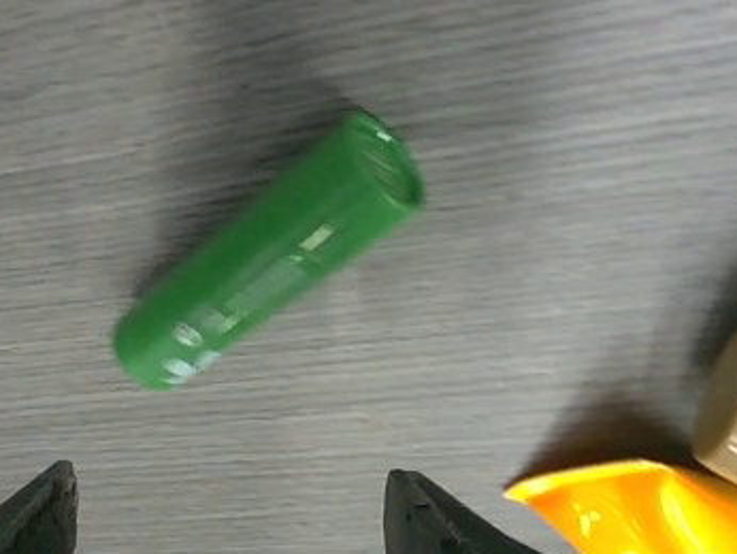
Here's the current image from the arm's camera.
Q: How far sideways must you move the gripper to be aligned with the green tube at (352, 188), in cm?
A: right by 1.8 cm
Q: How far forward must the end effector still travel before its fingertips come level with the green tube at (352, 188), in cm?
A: around 2.5 cm
